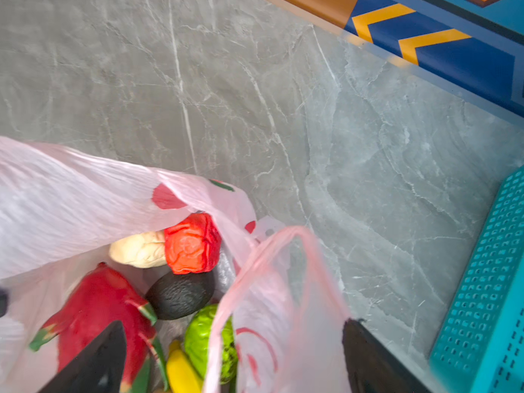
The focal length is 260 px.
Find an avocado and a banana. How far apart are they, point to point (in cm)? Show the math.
Avocado: pixel (180, 293), depth: about 29.4 cm
Banana: pixel (185, 381), depth: about 27.1 cm
Gap in the image plane: about 7.9 cm
Depth gap = 29.4 - 27.1 = 2.3 cm
Distance = sqrt(gap in the image plane^2 + depth gap^2) = sqrt(7.9^2 + 2.3^2) = 8.2 cm
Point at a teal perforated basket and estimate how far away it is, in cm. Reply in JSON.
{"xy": [518, 354], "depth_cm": 31.3}
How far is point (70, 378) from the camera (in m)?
0.067
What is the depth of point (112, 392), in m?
0.085
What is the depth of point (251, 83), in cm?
40.8
